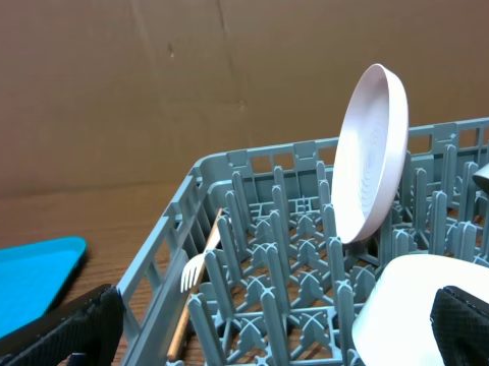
### How big is the sideways gap from the hand to the fork, and which way (millimeters)?
83 millimeters left

### Give me the depth of the fork. (Unit: millimeters)
319 millimeters

